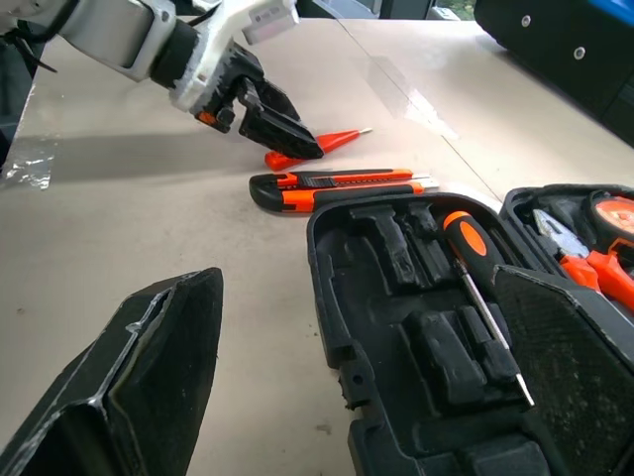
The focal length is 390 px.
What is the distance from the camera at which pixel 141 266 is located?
24.9cm

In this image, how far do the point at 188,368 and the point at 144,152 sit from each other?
0.956 feet

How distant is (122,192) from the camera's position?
0.956 feet

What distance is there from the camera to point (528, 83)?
487 millimetres

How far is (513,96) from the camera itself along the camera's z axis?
458mm

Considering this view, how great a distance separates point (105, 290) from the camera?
23.5 centimetres

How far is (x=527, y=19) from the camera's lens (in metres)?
0.471

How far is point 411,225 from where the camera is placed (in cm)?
26.9

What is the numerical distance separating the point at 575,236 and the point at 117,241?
317 mm

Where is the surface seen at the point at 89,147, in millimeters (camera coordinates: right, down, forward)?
(-185, -80, 325)

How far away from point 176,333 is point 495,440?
0.173 metres

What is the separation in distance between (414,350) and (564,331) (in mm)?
148

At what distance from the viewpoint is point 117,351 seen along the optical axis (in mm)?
62

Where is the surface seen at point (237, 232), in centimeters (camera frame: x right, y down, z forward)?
(-5.1, -0.7, 27.6)

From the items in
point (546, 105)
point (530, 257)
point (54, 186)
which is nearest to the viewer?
point (530, 257)

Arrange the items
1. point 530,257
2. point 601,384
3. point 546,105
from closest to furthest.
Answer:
1. point 601,384
2. point 530,257
3. point 546,105

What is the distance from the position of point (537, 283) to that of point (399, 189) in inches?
8.92

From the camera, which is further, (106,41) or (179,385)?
(106,41)

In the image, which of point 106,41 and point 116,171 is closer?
point 106,41

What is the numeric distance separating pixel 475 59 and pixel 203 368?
568 millimetres

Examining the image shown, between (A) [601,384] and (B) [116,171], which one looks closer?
(A) [601,384]

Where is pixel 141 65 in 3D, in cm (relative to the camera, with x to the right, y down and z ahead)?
(-12.3, -12.8, 28.1)

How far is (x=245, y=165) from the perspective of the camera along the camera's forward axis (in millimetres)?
327
